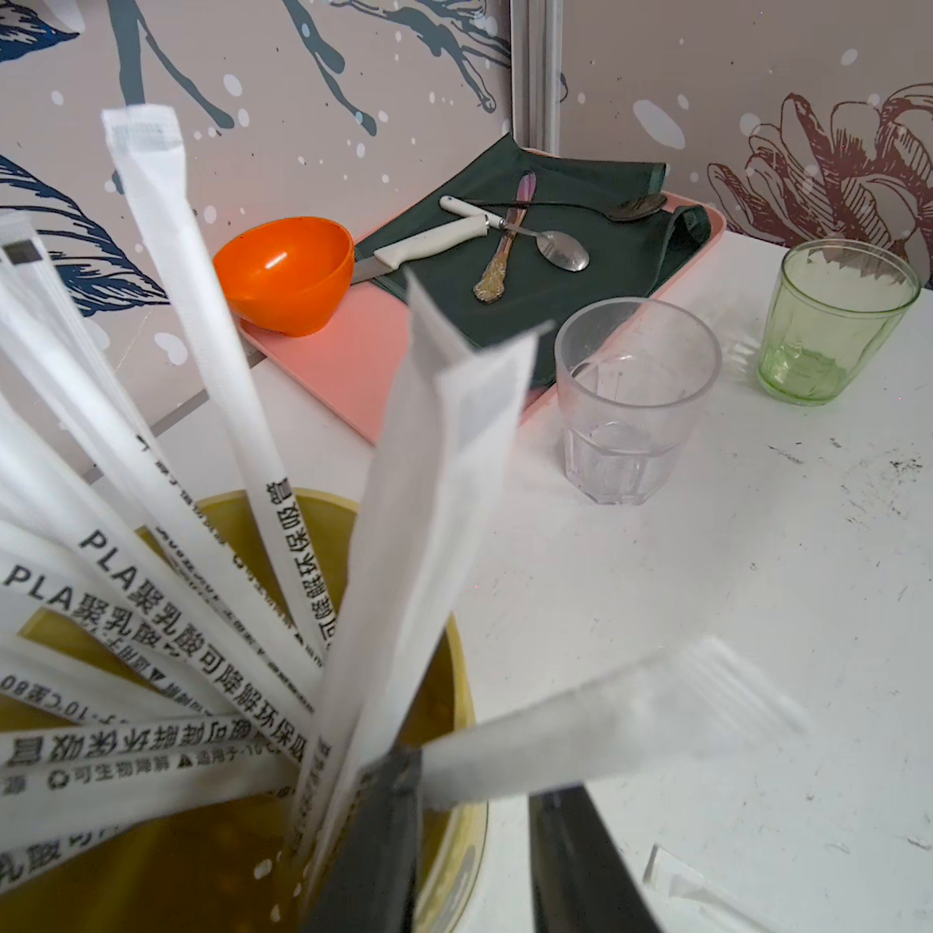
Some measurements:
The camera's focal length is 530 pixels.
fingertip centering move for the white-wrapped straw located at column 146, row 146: 0.07 meters left / 0.09 meters up
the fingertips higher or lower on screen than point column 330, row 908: higher
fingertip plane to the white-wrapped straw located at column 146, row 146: 0.07 meters
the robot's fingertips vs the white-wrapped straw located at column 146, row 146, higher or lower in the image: lower
